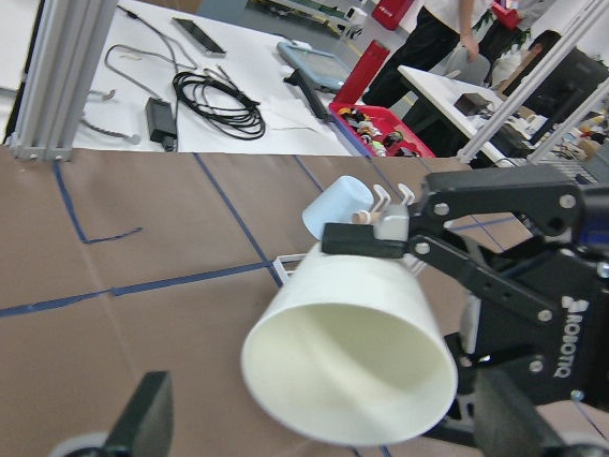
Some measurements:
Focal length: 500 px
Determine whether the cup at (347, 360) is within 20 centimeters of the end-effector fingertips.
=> Yes
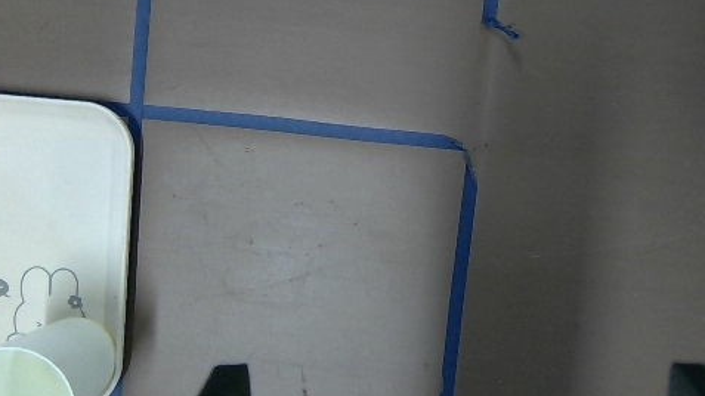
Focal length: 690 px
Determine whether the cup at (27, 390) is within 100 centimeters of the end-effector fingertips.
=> Yes
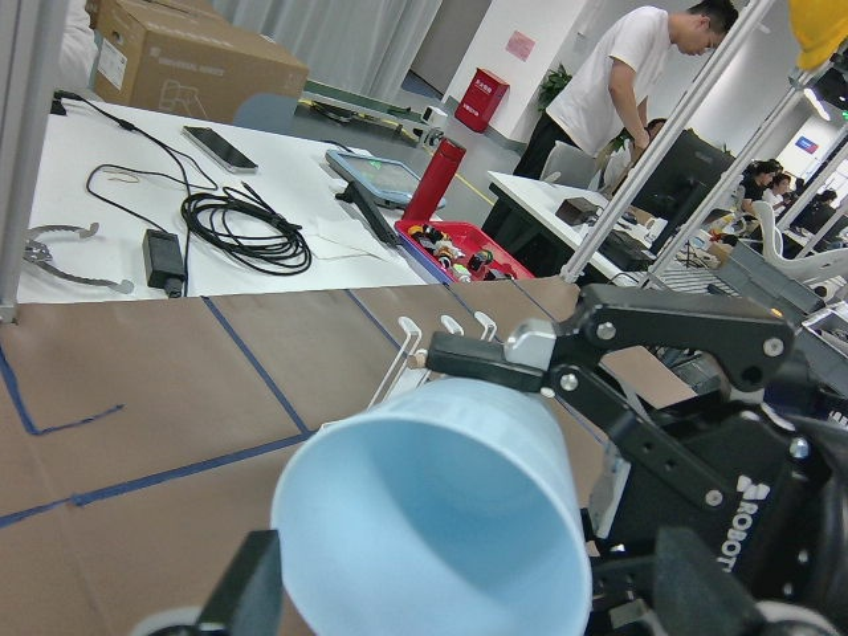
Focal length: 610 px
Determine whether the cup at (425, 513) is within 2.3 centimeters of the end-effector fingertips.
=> No
